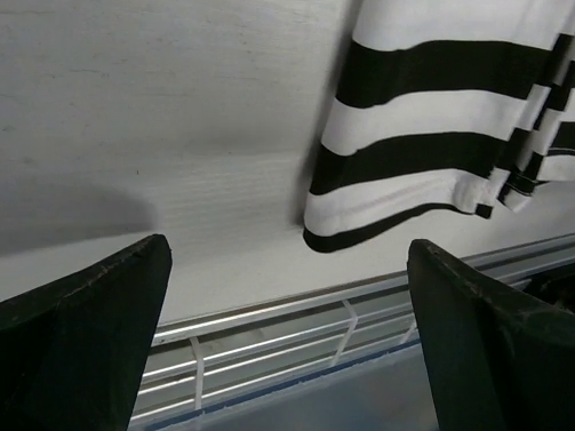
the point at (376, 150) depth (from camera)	7 inches
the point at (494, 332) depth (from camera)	3 inches
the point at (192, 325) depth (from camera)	10 inches
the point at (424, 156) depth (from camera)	7 inches
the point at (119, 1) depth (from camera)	4 inches
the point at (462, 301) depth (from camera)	4 inches
